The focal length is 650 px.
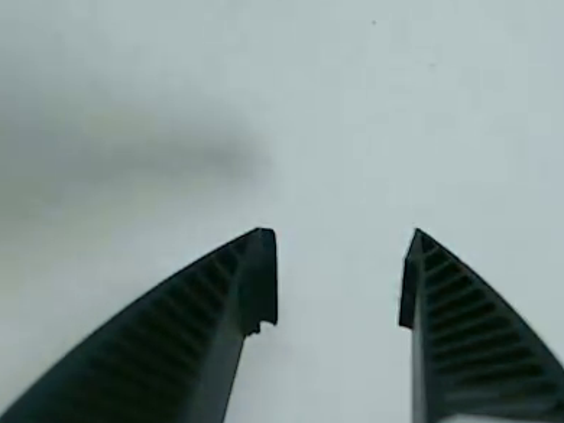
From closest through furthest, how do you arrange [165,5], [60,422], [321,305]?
1. [60,422]
2. [165,5]
3. [321,305]

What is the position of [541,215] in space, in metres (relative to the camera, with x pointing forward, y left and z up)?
(0.181, -0.071, -0.001)

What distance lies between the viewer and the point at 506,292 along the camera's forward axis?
0.187m

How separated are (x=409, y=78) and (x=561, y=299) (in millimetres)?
84

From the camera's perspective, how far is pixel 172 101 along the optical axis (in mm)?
145

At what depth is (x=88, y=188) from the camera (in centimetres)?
14.7

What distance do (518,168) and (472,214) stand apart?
0.017 m

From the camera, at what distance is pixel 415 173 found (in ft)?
0.546

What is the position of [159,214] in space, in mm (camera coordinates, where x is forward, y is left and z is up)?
(153, 28, -1)

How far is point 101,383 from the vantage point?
9.2 centimetres

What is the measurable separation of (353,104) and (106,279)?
0.233 ft

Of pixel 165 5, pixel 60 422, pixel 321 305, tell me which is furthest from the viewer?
pixel 321 305

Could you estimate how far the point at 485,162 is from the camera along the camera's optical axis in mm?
171

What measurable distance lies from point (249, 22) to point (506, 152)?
0.253 feet

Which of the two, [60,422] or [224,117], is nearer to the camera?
[60,422]

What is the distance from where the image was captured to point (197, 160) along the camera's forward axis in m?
0.151

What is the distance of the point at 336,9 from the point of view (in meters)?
0.147

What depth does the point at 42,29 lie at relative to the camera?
13.3 cm

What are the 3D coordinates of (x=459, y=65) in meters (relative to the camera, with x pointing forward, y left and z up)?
(0.160, -0.044, 0.036)

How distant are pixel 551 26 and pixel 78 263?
129 mm

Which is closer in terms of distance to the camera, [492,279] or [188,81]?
[188,81]

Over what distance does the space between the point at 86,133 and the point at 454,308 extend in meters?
0.085

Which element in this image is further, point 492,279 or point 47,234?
point 492,279
